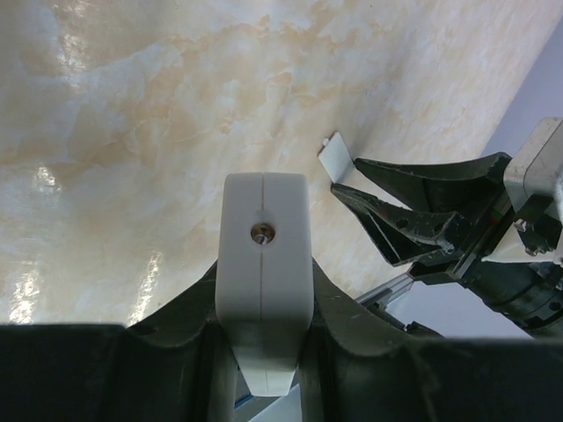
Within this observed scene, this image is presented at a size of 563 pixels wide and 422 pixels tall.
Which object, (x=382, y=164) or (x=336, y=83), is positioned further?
(x=382, y=164)

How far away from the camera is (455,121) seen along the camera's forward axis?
500mm

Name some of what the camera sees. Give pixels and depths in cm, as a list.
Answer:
- remote control [336,158]: 29.8 cm

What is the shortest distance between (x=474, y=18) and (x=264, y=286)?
40.4cm

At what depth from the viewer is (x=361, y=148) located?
12.78 inches

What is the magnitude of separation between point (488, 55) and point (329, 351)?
0.518 metres

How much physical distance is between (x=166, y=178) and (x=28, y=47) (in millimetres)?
79

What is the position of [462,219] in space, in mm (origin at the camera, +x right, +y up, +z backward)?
(103, -5, -221)

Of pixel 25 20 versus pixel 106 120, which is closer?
pixel 25 20

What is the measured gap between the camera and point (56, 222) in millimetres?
146

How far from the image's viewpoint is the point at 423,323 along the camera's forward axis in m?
0.904

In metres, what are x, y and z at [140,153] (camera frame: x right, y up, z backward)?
(-0.061, 0.025, -0.160)

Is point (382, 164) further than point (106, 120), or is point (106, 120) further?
point (382, 164)

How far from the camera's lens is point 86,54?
12.4 centimetres

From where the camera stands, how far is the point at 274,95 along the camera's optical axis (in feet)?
0.679

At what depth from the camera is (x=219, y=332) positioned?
0.271 feet

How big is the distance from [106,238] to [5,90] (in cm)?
7.6

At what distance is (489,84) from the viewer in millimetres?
537
